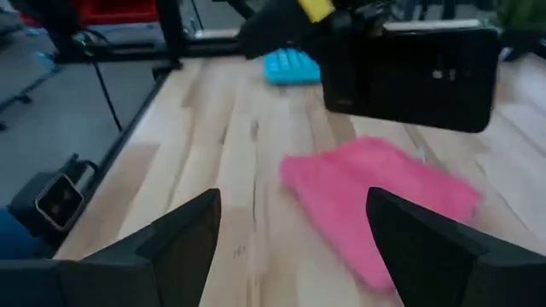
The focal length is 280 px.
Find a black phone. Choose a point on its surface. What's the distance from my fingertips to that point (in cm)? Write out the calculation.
Where the fingertips would meet: at (297, 202), depth ~ 10.9 cm
Black phone: at (412, 77), depth ~ 22.1 cm
Ahead = object depth - fingertip depth = 22.1 - 10.9 = 11.2 cm
Right of the fingertips ~ 10.3 cm
Down from the fingertips ~ -8.1 cm
Distance = sqrt(ahead**2 + right**2 + down**2) = sqrt(11.2**2 + 10.3**2 + (-8.1)**2) = 17.2 cm
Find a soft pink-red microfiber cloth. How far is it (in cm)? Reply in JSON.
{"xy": [330, 178], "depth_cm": 30.6}
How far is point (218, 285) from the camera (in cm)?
23.5
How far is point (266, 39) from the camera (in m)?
0.207
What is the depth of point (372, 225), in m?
0.102
